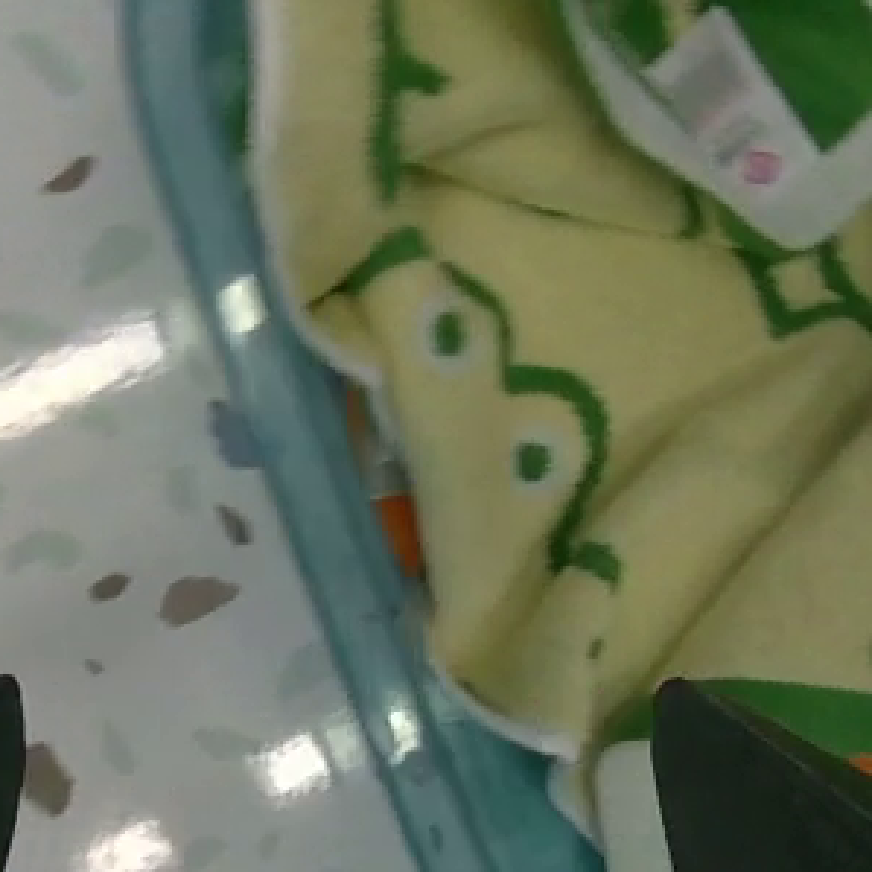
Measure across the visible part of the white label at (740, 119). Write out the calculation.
Physical span ~ 4.6 cm
Edges: (682, 37), (785, 182)
Span in pixels = sqrt((785 - 682)**2 + (182 - 37)**2) = 178 px
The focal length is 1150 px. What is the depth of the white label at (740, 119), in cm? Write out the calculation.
Depth = focal length * physical span / span in pixels = 1150 * 4.6 / 178 = 29.7 cm
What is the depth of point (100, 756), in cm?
30.3
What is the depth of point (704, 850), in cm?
13.0
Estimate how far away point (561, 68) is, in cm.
25.9
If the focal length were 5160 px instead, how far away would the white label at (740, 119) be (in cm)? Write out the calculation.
Depth = focal length * physical span / span in pixels = 5160 * 4.6 / 178 = 133.3 cm
